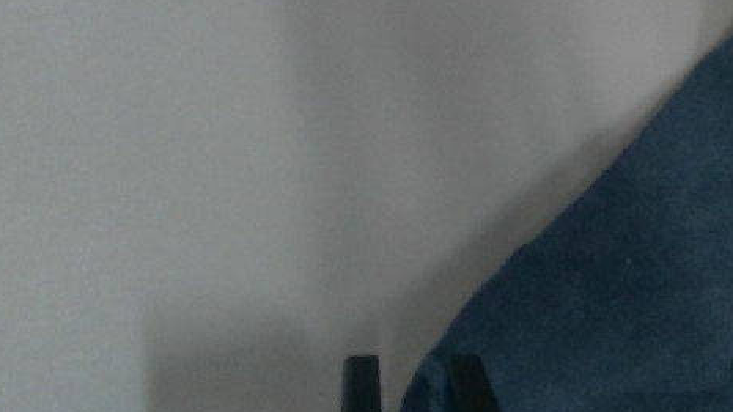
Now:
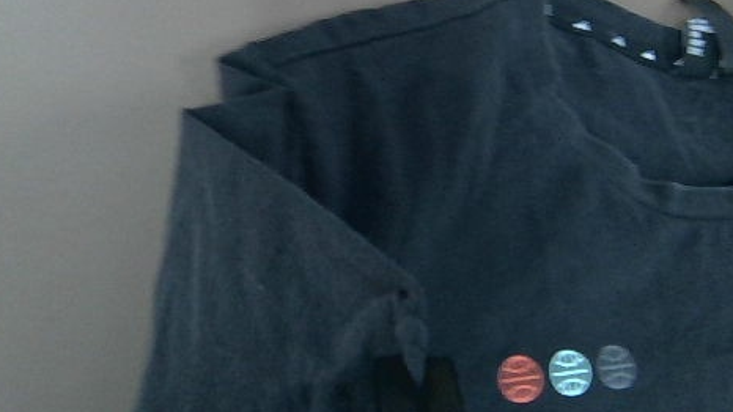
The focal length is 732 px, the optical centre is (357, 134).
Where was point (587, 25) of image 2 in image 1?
out of view
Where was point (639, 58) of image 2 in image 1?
out of view
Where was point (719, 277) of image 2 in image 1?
out of view
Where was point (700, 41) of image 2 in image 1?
out of view
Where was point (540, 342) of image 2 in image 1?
out of view
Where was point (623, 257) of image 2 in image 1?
out of view
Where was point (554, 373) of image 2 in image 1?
out of view
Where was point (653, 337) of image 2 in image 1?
out of view
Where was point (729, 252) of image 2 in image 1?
out of view
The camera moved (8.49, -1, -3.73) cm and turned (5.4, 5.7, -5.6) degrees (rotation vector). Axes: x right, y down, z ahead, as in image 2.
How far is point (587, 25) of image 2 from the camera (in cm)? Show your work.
Same point in image 1: out of view, so can't triangulate
Estimated depth ≈ 32.7 cm
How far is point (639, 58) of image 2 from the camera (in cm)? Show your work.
Same point in image 1: out of view, so can't triangulate
Estimated depth ≈ 33.5 cm
